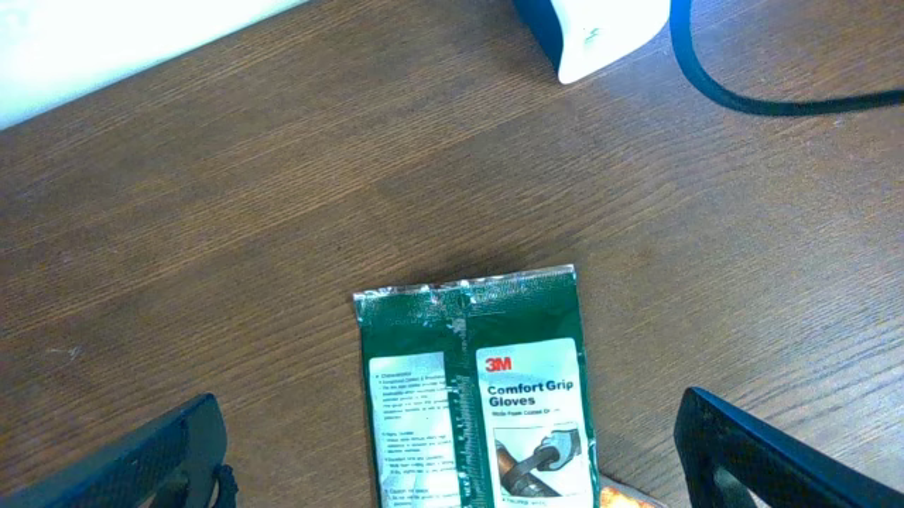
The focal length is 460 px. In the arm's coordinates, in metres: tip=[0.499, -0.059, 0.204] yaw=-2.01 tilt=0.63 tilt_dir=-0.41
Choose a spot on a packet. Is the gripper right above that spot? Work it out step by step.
Packet: at (472, 343)
Where the gripper would land: (457, 362)
Error right in the image: about 0.009 m
Error up in the image: about 0.012 m
Image right, in the arm's axes = (cos(yaw), sin(yaw)) = (cos(-2.01), sin(-2.01)) = (-0.425, -0.905)
Image up, in the arm's axes = (-sin(yaw), cos(yaw)) = (0.905, -0.425)
Move = error right * image right + error up * image up = 0.009 * (-0.425, -0.905) + 0.012 * (0.905, -0.425) = (0.007, -0.013) m
Target = tip + move = (0.499, -0.059) + (0.007, -0.013) = (0.506, -0.072) m
Length of the move = sqrt(0.007^2 + (-0.013)^2) = 0.015 m
Lined up (within 0.02 m)? 0.015 < 0.02, so yes
